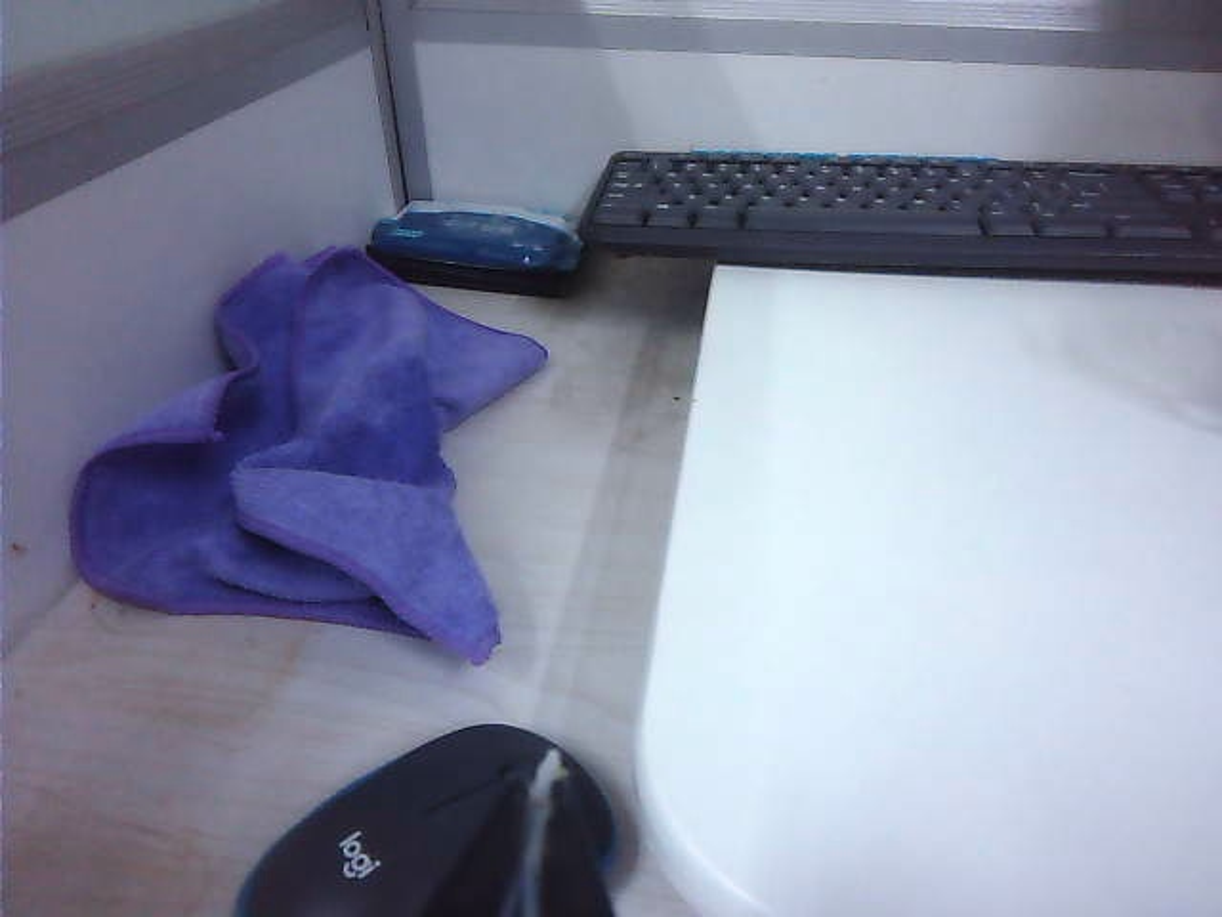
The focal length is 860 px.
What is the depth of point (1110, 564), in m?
0.254
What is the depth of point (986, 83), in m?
0.493
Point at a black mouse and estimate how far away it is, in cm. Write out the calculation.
Position in the image: (413, 831)
Edges: (302, 820), (611, 820)
Apparent span = 611 - 302 = 309 px
True span: about 7.8 cm
Depth = focal length * true span / apparent span = 860 * 7.8 / 309 = 21.7 cm
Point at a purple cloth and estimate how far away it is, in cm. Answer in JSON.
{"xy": [316, 457], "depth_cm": 32.5}
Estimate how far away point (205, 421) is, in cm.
31.4
